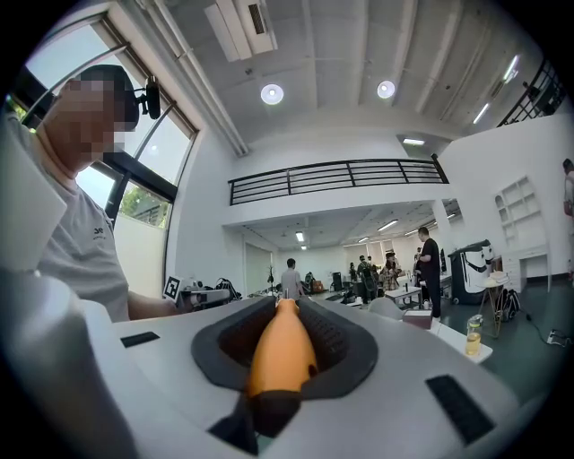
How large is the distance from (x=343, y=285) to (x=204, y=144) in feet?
25.110

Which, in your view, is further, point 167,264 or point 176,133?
point 176,133

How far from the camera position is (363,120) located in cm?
318.7

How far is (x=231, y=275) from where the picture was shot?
3.223 m

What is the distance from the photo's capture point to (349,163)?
3.048 metres

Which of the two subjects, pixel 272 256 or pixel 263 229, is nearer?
pixel 263 229

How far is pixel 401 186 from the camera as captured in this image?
8.222 ft

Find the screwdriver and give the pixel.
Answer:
(279,354)

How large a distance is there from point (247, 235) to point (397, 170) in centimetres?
478.5

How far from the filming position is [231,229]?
3502 millimetres

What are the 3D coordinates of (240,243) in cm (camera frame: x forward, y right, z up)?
(394.1, -142.3, -35.3)

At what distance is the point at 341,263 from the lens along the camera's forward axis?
6.513m

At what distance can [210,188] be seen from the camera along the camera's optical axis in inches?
105.08

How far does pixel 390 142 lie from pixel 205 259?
19.219 feet

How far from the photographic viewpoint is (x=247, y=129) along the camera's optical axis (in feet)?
12.192

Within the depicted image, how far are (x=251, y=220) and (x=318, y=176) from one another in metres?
1.907

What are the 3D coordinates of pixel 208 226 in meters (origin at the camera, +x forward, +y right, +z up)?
(2.562, -1.641, 0.110)

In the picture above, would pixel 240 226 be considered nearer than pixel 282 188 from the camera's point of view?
No
